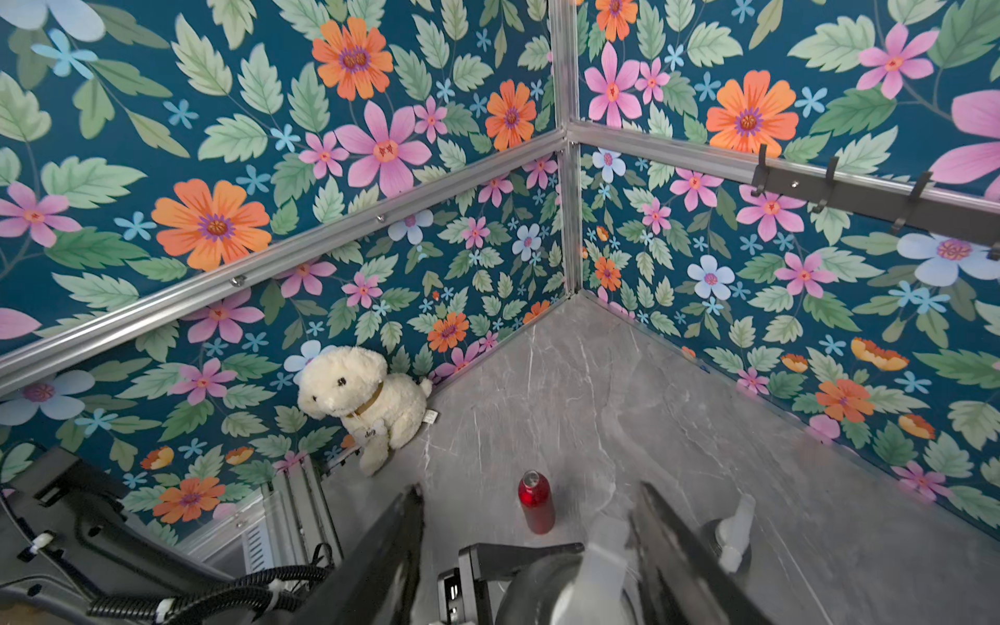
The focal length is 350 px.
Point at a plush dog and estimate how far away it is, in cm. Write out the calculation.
Location: (362, 400)
Endpoints: (321, 351), (409, 440)
Apparent size = √((409 − 321)² + (440 − 351)²) = 125 px
Physical size ≈ 22.7 cm
Distance = focal length × physical size ÷ apparent size = 350 × 22.7 ÷ 125 = 63.6 cm
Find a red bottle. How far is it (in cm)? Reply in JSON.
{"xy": [535, 503], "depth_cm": 49.7}
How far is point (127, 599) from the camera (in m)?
0.25
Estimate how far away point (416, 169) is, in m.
0.60
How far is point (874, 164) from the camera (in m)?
0.42
